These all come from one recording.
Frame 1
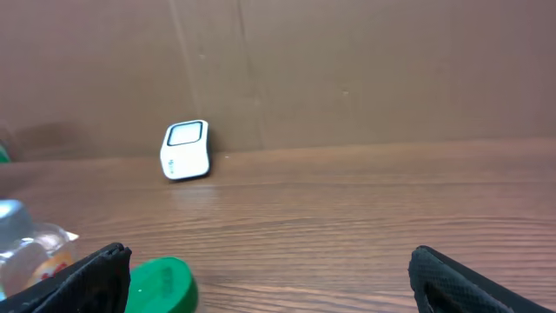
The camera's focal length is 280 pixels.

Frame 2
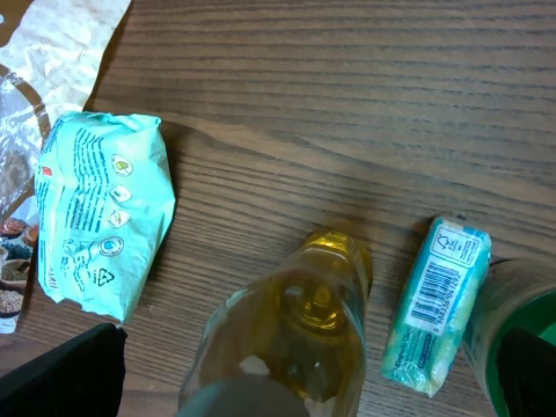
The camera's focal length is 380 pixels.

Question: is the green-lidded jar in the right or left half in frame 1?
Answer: left

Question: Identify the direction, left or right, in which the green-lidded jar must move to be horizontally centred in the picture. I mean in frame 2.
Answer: left

